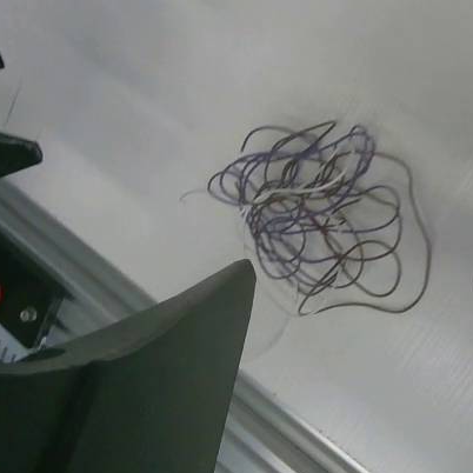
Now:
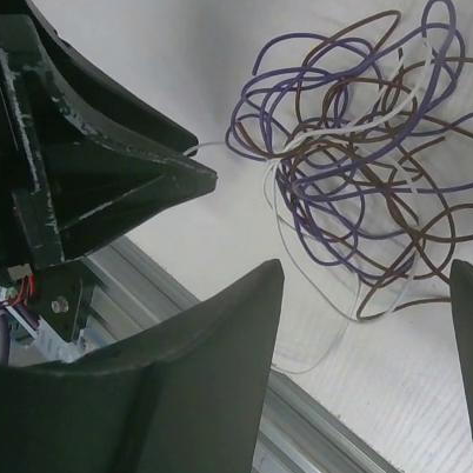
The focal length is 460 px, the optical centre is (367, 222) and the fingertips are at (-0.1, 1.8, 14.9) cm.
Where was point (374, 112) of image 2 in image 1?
[316, 180]
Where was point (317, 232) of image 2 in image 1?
[271, 256]
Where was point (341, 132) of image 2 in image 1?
[296, 192]
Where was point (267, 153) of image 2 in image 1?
[240, 201]
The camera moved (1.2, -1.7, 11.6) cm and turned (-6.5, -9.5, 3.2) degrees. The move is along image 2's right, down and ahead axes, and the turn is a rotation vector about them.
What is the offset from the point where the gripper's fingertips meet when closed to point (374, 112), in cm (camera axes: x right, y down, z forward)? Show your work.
Same point in image 1: (316, 180)
Lens distortion: small, but there's too little parallax to triangulate reliably
Depth by eye ≈ 21.0 cm
Right of the camera = (x − centre x) × depth / focal length = (374 − 367) × 21.0 / 460 = 0.3 cm
Down from the camera = (y − centre y) × depth / focal length = (112 − 222) × 21.0 / 460 = -5.0 cm
Offset = (right, down, depth) − fingertips = (0.3, -5.0, 21.0) − (-0.1, 1.8, 14.9) = (0.4, -6.8, 6.1) cm
Is that point where the fingertips would close? no
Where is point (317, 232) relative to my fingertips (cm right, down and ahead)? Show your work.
Same point in image 1: (271, 256)
Lens distortion: small
Corrected for the turn = (271, 256) rotated by (6.5, 9.5, -3.2) degrees = (349, 207)
Parallax in x = 349 − 317 = 32 px
Pixels from centre = 349 − 367 = -18 px
Depth = (focal length × move right − pixels from centre × move ahead) / parallax = (460 × 1.2 − (-18) × 11.6) / 32 = (552 − (-208.8)) / 32 = 760.8 / 32 = 23.8 cm
Right of the camera = (x − centre x) × depth / focal length = (317 − 367) × 23.8 / 460 = -2.6 cm
Down from the camera = (y − centre y) × depth / focal length = (232 − 222) × 23.8 / 460 = 0.5 cm
Offset = (right, down, depth) − fingertips = (-2.6, 0.5, 23.8) − (-0.1, 1.8, 14.9) = (-2.5, -1.3, 8.9) cm
Is that point where the fingertips would close? no
